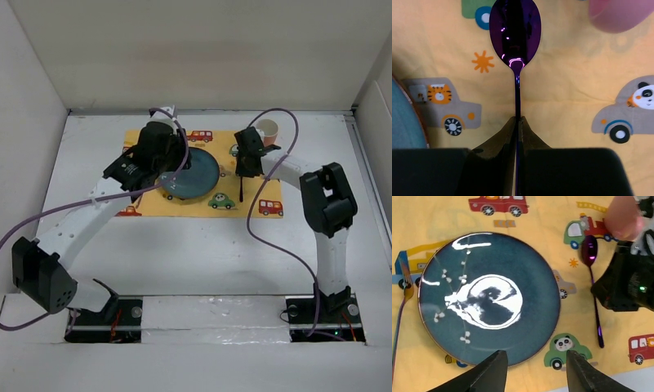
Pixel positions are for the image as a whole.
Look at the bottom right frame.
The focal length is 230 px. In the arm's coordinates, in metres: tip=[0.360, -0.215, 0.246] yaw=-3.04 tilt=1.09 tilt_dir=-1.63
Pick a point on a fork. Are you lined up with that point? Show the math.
Fork: pixel (397, 337)
Going straight down, the gripper lands at: (498, 363)
Error right in the picture ~ -0.144 m
Error up in the picture ~ 0.036 m
Picture right, in the arm's axes = (cos(yaw), sin(yaw)) = (cos(-3.04), sin(-3.04)) = (-0.995, -0.101)
Picture up, in the arm's axes = (-sin(yaw), cos(yaw)) = (0.101, -0.995)
Move = error right * picture right + error up * picture up = -0.144 * (-0.995, -0.101) + 0.036 * (0.101, -0.995) = (0.147, -0.021) m
New position = tip + move = (0.360, -0.215) + (0.147, -0.021) = (0.507, -0.236) m
Distance to move = sqrt(0.147**2 + (-0.021)**2) = 0.148 m
Lined up (within 0.02 m)? 0.148 >= 0.02, so no
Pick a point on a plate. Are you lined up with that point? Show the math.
Plate: pixel (489, 299)
Going straight down, the gripper lands at: (498, 363)
Error right in the picture ~ -0.018 m
Error up in the picture ~ 0.101 m
Picture right, in the arm's axes = (cos(yaw), sin(yaw)) = (cos(-3.04), sin(-3.04)) = (-0.995, -0.101)
Picture up, in the arm's axes = (-sin(yaw), cos(yaw)) = (0.101, -0.995)
Move = error right * picture right + error up * picture up = -0.018 * (-0.995, -0.101) + 0.101 * (0.101, -0.995) = (0.028, -0.099) m
New position = tip + move = (0.360, -0.215) + (0.028, -0.099) = (0.388, -0.314) m
Distance to move = sqrt(0.028**2 + (-0.099)**2) = 0.103 m
Lined up (within 0.02 m)? 0.103 >= 0.02, so no
